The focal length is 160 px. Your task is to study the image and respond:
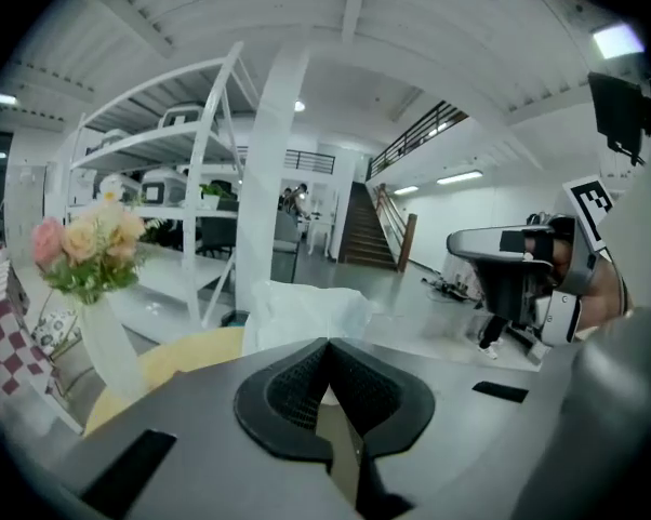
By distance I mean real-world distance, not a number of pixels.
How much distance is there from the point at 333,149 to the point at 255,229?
6700 millimetres

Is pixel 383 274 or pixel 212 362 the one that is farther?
pixel 383 274

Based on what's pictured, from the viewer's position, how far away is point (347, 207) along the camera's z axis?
2.891m

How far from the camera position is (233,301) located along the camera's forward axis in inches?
53.25

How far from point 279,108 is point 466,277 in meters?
3.617

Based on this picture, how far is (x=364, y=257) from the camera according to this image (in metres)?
3.410

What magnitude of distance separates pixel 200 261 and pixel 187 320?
0.497 m

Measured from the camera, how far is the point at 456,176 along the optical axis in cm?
255.6

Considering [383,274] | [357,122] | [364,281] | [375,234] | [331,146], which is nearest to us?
[364,281]

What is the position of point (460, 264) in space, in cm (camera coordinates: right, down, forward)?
(258.2, 8.8, 262.7)

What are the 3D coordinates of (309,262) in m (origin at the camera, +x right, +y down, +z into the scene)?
(-0.274, 0.038, 2.848)

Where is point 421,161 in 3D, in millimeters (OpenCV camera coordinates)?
(2086, -2144, 2946)

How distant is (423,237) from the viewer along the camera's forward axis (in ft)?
13.980

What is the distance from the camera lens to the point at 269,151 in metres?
0.960

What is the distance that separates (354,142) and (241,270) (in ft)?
23.459

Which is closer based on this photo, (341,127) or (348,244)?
(348,244)

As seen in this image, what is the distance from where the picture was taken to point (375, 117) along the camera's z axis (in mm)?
4819

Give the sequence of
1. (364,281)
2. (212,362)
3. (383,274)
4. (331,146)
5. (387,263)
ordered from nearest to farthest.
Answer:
(212,362) → (364,281) → (383,274) → (387,263) → (331,146)

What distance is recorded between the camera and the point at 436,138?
2.316m

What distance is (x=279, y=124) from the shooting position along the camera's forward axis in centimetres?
92.0

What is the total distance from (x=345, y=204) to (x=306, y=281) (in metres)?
1.724

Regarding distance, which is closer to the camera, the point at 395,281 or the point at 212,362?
the point at 212,362

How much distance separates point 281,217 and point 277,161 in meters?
0.494
